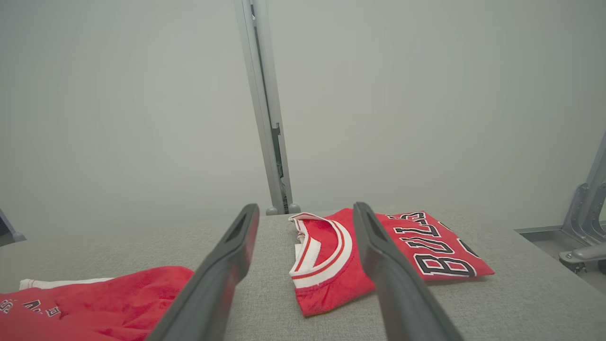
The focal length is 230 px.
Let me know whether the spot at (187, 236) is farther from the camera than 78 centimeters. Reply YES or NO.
NO
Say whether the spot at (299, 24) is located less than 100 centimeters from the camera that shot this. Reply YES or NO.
YES
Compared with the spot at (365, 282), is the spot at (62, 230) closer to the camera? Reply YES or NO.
NO
